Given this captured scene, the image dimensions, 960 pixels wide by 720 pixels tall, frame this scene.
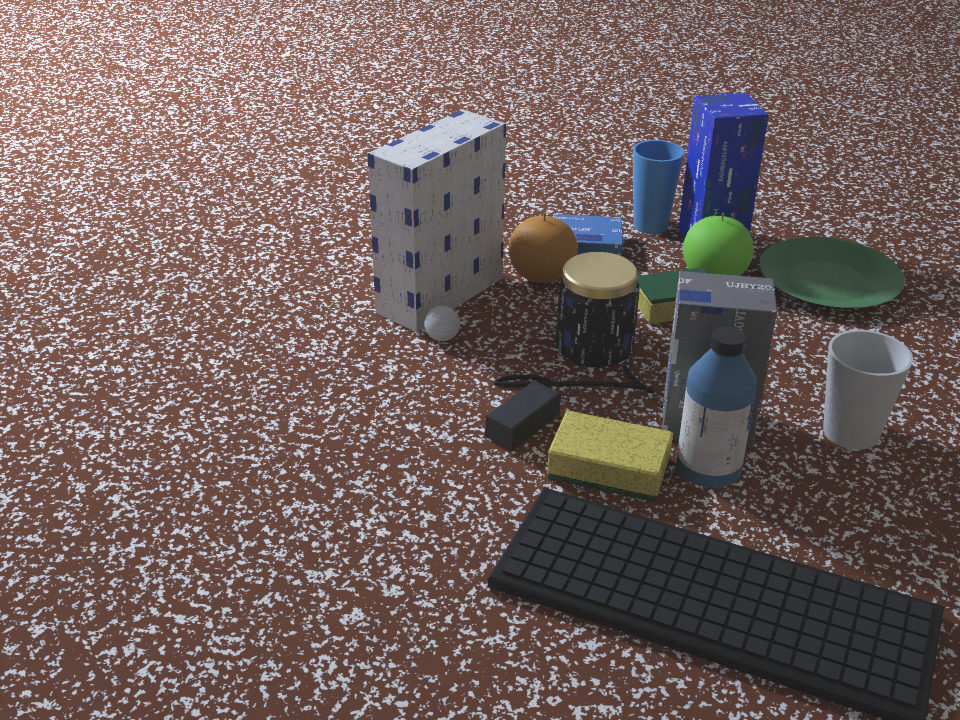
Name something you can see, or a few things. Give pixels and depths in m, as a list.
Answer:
- ball [442,323]: 1.280 m
- cup [860,391]: 1.105 m

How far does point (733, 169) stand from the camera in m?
1.405

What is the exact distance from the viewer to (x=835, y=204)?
159.5 centimetres

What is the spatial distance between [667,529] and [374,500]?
0.891ft

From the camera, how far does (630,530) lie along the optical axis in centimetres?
103.1

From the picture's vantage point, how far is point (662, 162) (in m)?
1.451

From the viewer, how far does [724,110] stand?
54.33 inches

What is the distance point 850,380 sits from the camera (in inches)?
43.44

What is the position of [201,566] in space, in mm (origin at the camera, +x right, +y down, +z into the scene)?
(-243, 180, 1011)

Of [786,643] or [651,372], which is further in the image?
[651,372]

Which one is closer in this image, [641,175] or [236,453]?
[236,453]

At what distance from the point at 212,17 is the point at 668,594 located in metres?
1.663

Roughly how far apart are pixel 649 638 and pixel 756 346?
1.004 ft

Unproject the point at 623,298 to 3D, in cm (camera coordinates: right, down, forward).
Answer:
(15.1, -6.5, 122.2)

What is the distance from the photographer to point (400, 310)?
52.02 inches

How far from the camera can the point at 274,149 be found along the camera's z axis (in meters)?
1.728

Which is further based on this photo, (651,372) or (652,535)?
(651,372)

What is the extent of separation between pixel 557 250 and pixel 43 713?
757 millimetres
